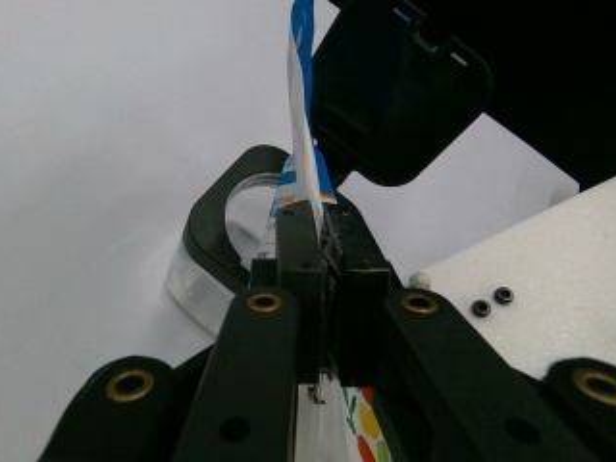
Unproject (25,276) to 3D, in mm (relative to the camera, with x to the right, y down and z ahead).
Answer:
(-150, 24, 210)

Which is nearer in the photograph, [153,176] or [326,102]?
[326,102]

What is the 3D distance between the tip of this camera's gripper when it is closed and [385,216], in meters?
0.232

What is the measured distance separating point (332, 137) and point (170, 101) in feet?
0.505

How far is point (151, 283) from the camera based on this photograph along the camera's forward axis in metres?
0.236

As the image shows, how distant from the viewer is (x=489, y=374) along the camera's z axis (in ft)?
0.193

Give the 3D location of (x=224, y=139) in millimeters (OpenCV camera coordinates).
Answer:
(-62, -68, 305)

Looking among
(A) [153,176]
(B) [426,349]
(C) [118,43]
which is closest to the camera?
(B) [426,349]

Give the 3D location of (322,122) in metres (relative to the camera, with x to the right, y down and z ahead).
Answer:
(0.007, -0.054, 0.208)

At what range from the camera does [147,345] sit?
0.220m

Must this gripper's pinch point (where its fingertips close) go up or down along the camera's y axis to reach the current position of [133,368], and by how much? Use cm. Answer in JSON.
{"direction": "down", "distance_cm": 1.8}

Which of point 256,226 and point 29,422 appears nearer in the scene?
point 29,422

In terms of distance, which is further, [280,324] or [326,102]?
[326,102]

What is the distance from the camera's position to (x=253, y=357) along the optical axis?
0.199ft

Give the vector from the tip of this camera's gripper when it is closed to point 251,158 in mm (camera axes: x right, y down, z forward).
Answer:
(-28, -37, 91)

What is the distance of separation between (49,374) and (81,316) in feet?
0.104

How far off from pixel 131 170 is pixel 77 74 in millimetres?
86

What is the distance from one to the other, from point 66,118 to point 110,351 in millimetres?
156

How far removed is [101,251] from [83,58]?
152mm

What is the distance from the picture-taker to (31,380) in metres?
0.191

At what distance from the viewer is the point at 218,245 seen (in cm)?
17.5

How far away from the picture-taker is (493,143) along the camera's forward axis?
1.453 feet

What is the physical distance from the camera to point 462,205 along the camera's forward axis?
38.0cm

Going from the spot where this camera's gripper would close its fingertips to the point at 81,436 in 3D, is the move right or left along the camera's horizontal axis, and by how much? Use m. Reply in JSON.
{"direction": "left", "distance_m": 0.028}

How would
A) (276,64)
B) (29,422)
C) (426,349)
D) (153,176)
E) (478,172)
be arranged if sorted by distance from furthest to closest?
(478,172) → (276,64) → (153,176) → (29,422) → (426,349)

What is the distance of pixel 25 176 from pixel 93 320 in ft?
0.320

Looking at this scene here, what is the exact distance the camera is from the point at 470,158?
41.5 cm
